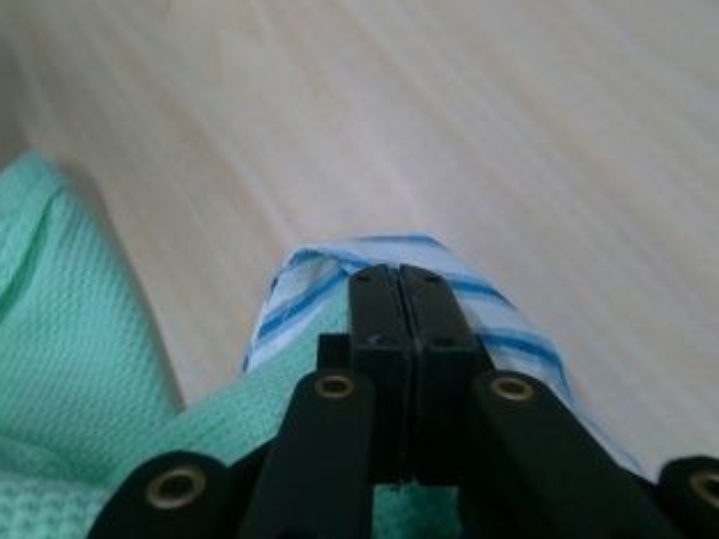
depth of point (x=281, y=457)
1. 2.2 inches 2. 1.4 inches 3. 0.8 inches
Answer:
1
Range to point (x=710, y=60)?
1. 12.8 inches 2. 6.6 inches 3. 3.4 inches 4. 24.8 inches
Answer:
2
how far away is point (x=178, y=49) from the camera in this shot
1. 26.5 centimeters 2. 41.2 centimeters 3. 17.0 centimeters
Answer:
3
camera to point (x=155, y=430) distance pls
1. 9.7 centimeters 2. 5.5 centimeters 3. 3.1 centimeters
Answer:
1
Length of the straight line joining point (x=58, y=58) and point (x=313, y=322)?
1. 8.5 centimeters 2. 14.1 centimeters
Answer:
2
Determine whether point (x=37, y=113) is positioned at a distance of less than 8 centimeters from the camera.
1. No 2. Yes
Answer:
1
